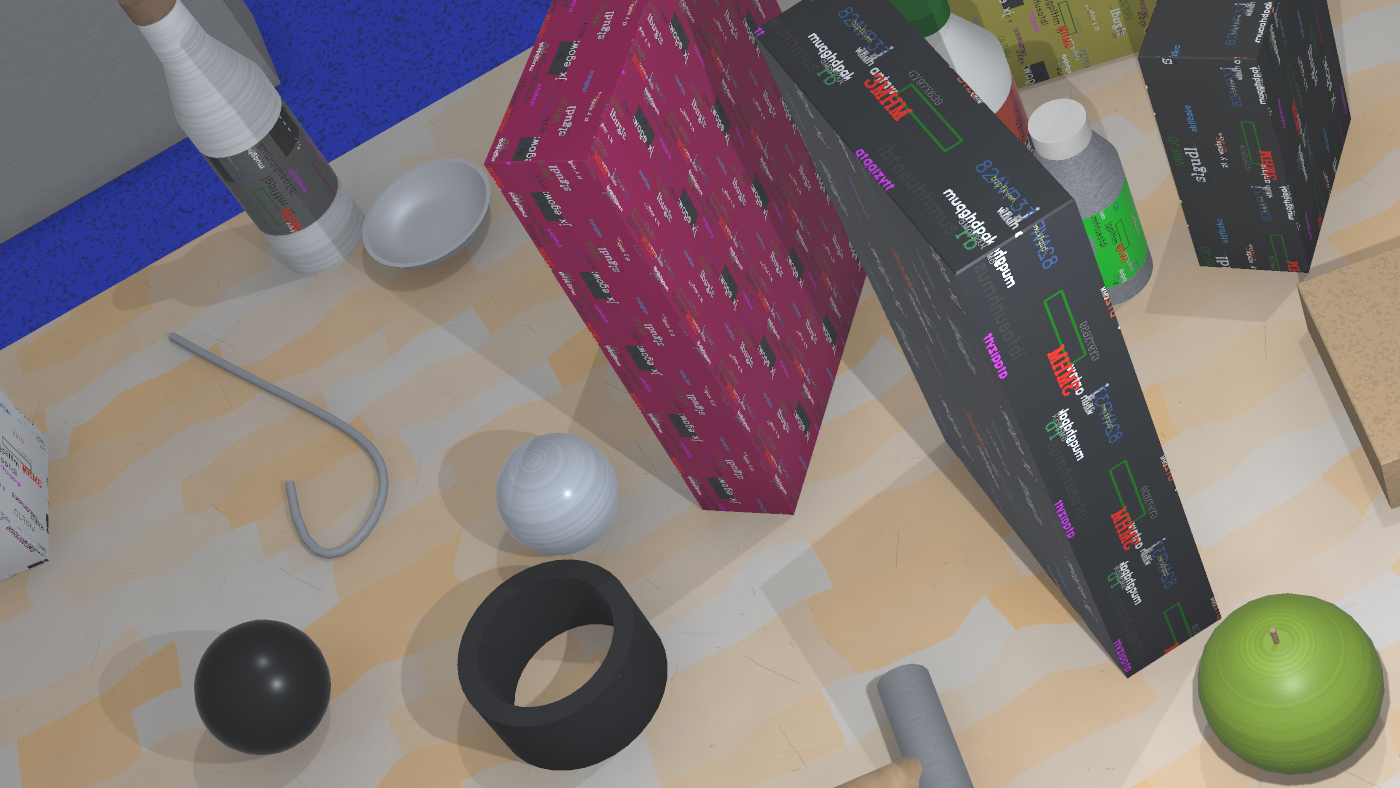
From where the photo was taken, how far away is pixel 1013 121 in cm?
123.0

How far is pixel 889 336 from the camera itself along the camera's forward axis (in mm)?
1286

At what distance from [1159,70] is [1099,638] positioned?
27.6 cm

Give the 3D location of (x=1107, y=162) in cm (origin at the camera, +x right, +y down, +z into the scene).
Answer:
(20.8, -11.8, 118.0)

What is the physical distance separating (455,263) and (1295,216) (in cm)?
52.9

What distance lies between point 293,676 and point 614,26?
1.290ft

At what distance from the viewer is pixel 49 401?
1505 mm

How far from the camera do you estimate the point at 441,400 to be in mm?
1380

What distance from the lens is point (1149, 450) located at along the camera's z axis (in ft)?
3.276

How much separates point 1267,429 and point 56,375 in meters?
0.792

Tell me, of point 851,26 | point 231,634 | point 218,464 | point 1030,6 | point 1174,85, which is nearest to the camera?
point 851,26

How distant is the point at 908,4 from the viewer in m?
1.185

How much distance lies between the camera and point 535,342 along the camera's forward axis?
4.530 ft

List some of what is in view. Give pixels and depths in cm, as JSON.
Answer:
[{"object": "box", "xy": [997, 316], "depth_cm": 90.1}, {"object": "bottle", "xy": [1094, 193], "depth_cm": 117.9}]

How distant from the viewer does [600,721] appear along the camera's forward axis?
1.164 m

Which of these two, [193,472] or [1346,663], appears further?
[193,472]

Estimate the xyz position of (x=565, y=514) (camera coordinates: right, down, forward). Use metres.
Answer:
(-0.071, 0.064, 1.227)

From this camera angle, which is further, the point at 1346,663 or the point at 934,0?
the point at 934,0
